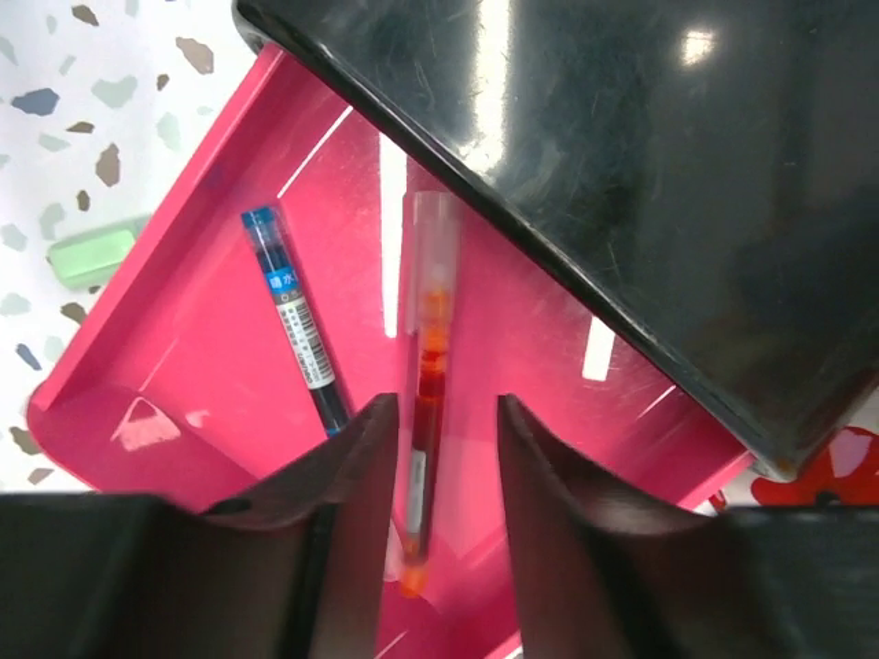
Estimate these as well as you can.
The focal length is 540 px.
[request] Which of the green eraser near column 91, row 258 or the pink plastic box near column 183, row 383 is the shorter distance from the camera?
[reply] The pink plastic box.
